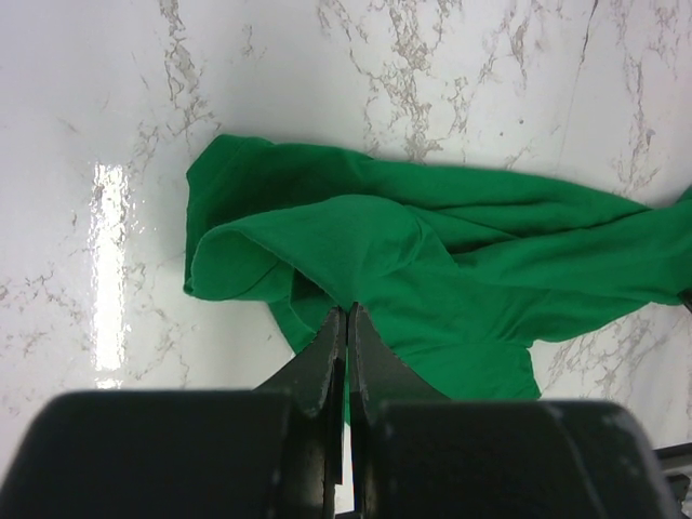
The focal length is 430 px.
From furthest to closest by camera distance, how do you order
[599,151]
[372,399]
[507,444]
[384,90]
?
[599,151], [384,90], [372,399], [507,444]

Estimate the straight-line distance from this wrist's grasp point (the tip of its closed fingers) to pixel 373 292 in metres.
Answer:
0.192

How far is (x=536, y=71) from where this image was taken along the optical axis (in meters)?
0.355

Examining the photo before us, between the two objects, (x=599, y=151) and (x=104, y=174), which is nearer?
(x=104, y=174)

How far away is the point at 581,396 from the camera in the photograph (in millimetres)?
479

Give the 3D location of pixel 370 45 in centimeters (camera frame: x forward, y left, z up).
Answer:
(29.9, -1.3, 15.3)

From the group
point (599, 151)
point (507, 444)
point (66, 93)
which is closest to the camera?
point (507, 444)

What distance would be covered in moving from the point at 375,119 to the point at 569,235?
0.216 meters

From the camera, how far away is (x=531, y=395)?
17.03 inches

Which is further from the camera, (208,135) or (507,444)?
(208,135)

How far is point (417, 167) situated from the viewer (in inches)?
12.76

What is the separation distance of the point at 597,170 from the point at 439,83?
19.5 cm

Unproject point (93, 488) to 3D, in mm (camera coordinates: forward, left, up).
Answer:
(29, 18, -16)

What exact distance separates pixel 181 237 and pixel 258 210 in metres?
0.055

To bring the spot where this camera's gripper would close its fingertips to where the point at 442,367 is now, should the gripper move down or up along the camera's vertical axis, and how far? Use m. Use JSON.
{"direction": "down", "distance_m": 0.079}

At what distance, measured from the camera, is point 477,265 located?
0.359 metres

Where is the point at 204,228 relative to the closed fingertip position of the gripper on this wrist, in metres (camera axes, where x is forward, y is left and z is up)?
(0.126, 0.094, 0.040)

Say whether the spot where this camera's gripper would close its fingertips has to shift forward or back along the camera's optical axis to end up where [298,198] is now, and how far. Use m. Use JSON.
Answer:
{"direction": "forward", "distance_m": 0.151}

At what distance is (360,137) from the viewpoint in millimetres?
312

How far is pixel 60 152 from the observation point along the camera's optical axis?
246mm

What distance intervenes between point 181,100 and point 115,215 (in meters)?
0.084

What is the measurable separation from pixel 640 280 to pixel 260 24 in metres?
0.437

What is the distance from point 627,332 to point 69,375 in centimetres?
54.4

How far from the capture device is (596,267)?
40.6 cm

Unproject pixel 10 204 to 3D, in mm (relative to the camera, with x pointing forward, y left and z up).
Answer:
(243, 199, 33)

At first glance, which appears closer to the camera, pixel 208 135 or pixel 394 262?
pixel 208 135

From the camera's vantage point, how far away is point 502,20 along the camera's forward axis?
0.332 m
